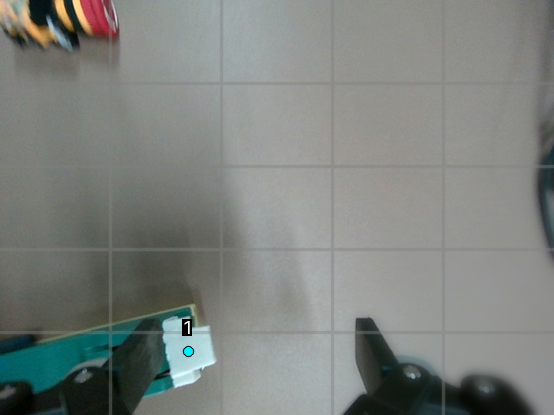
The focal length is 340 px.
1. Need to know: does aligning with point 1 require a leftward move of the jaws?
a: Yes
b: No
a
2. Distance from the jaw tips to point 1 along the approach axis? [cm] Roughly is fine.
3 centimetres
